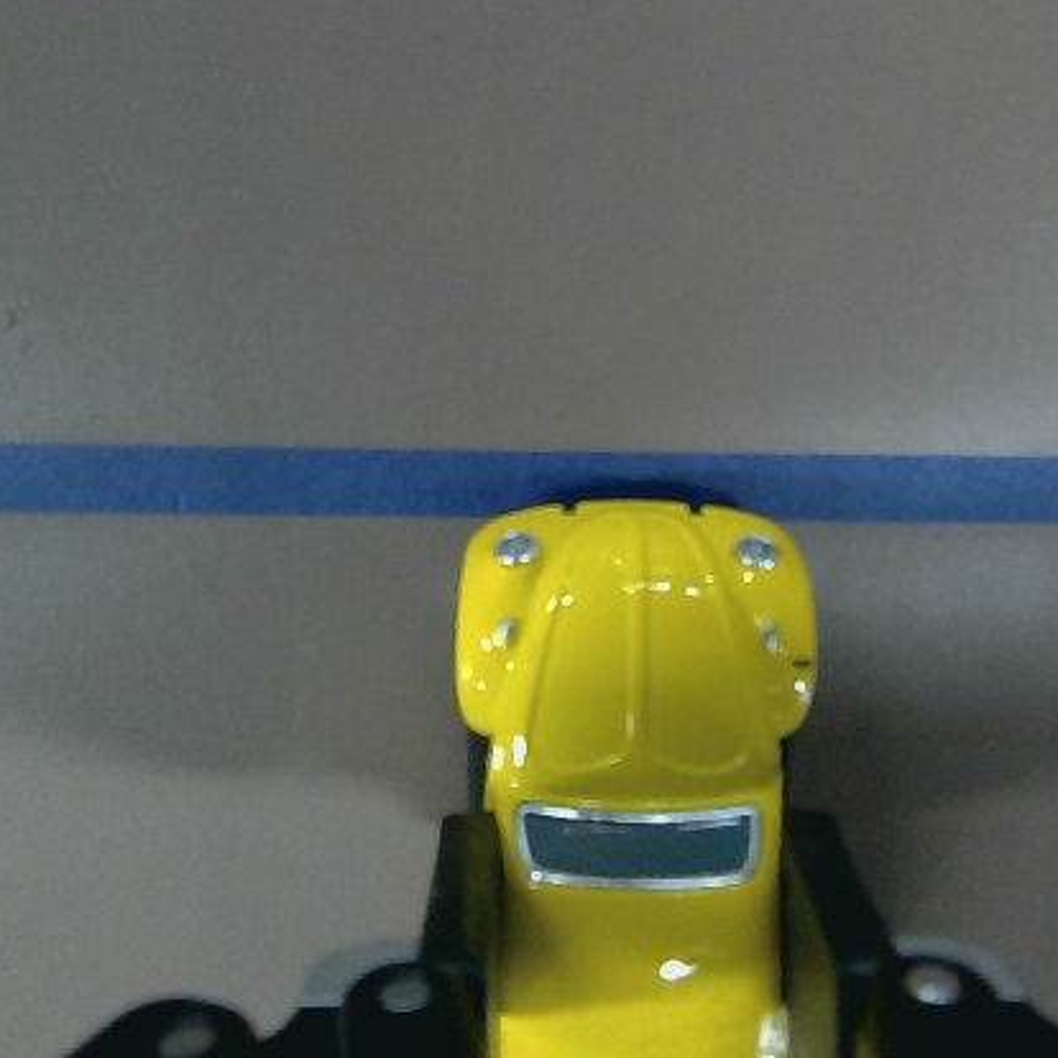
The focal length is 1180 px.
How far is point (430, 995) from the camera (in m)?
0.111
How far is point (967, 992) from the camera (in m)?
0.111
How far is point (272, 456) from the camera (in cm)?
17.6
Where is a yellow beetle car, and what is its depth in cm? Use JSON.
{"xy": [637, 635], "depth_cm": 14.9}
